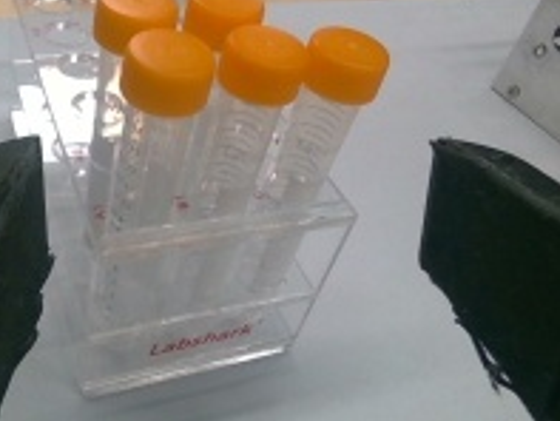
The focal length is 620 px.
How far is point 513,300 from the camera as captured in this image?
89mm

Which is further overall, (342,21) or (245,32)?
(342,21)

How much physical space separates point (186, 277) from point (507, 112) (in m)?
0.300

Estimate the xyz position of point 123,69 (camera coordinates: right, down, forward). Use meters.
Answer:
(-0.035, -0.032, 0.135)

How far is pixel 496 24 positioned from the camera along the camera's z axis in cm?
51.7

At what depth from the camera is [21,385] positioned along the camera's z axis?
0.194 meters

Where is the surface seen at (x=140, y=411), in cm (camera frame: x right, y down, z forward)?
(-4.6, 6.5, 20.1)

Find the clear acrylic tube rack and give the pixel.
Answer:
(197, 257)

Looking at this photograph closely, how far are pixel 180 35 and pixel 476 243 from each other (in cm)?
8.1

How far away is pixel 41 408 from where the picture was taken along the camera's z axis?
7.53 inches

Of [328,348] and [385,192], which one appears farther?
[385,192]

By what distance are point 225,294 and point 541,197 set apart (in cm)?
12.3

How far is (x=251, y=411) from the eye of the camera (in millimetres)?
213

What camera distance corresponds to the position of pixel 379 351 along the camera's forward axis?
24.8 centimetres

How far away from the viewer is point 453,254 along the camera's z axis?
4.01 inches

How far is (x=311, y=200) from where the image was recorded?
18.6cm

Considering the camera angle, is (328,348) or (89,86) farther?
(328,348)

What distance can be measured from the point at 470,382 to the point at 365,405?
0.046 metres
